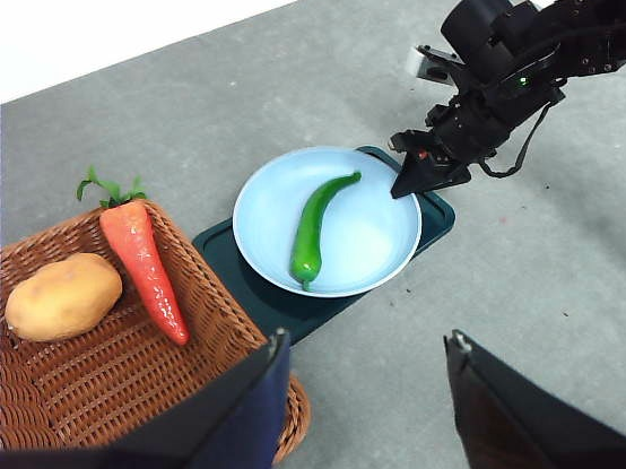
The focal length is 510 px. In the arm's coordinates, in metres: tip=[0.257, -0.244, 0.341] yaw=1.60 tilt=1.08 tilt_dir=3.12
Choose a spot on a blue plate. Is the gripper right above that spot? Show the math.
Blue plate: pixel (370, 229)
Where the gripper would land: below the picture
Error right in the picture ~ 0.026 m
Error up in the picture ~ 0.323 m
Picture right, in the arm's axes = (cos(yaw), sin(yaw)) = (cos(1.60), sin(1.60)) = (-0.029, 1.000)
Picture up, in the arm's axes = (-sin(yaw), cos(yaw)) = (-1.000, -0.029)
Move = error right * picture right + error up * picture up = 0.026 * (-0.029, 1.000) + 0.323 * (-1.000, -0.029) = (-0.324, 0.017) m
New position = tip + move = (0.257, -0.244) + (-0.324, 0.017) = (-0.067, -0.227) m
Distance to move = sqrt((-0.324)**2 + 0.017**2) = 0.324 m
Lined up (within 0.02 m)? 0.324 >= 0.02, so no
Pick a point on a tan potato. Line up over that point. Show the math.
Tan potato: pixel (69, 295)
Where the gripper would land: below the picture
Error right in the picture ~ -0.225 m
Error up in the picture ~ 0.181 m
Picture right, in the arm's axes = (cos(yaw), sin(yaw)) = (cos(1.60), sin(1.60)) = (-0.029, 1.000)
Picture up, in the arm's axes = (-sin(yaw), cos(yaw)) = (-1.000, -0.029)
Move = error right * picture right + error up * picture up = -0.225 * (-0.029, 1.000) + 0.181 * (-1.000, -0.029) = (-0.174, -0.230) m
New position = tip + move = (0.257, -0.244) + (-0.174, -0.230) = (0.083, -0.474) m
Distance to move = sqrt((-0.174)**2 + (-0.230)**2) = 0.288 m
Lined up before the move (within 0.02 m)? 0.288 >= 0.02, so no
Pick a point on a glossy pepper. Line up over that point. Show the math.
Glossy pepper: pixel (305, 267)
Where the gripper would land: below the picture
Error right in the picture ~ -0.040 m
Error up in the picture ~ 0.250 m
Picture right, in the arm's axes = (cos(yaw), sin(yaw)) = (cos(1.60), sin(1.60)) = (-0.029, 1.000)
Picture up, in the arm's axes = (-sin(yaw), cos(yaw)) = (-1.000, -0.029)
Move = error right * picture right + error up * picture up = -0.040 * (-0.029, 1.000) + 0.250 * (-1.000, -0.029) = (-0.249, -0.047) m
New position = tip + move = (0.257, -0.244) + (-0.249, -0.047) = (0.008, -0.291) m
Distance to move = sqrt((-0.249)**2 + (-0.047)**2) = 0.253 m
Lined up before the move (within 0.02 m)? 0.253 >= 0.02, so no
